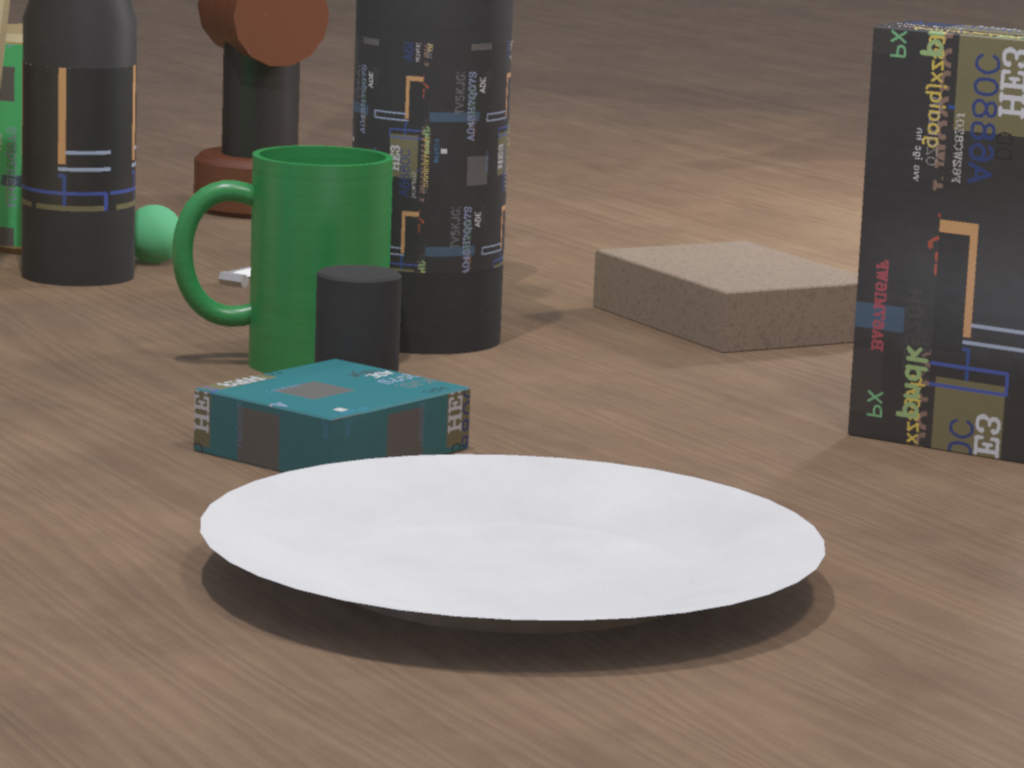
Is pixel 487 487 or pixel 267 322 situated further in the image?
pixel 267 322

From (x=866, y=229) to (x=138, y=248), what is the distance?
501 millimetres

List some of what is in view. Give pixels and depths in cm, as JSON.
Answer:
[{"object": "mug", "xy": [292, 241], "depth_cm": 140.5}, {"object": "ball", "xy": [154, 233], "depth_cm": 167.4}]

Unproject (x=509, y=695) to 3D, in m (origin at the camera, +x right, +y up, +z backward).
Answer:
(-0.001, -0.099, -0.975)

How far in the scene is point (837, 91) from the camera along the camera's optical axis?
2607 millimetres

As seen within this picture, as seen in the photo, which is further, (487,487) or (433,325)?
(433,325)

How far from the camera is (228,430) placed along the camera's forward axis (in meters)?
1.259

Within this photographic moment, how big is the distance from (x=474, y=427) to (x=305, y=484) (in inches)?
7.27

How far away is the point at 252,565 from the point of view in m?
1.046

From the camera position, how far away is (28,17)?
1601 mm

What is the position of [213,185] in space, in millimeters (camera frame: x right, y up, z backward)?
(-138, 92, -1419)

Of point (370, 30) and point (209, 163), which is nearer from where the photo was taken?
point (370, 30)

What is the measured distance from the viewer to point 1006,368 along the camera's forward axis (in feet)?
4.281

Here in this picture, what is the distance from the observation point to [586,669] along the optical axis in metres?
1.004

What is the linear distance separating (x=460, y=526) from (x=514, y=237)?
2.226 ft

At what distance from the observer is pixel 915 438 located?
4.370ft

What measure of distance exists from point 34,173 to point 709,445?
0.465 metres

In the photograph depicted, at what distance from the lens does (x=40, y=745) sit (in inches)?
35.87
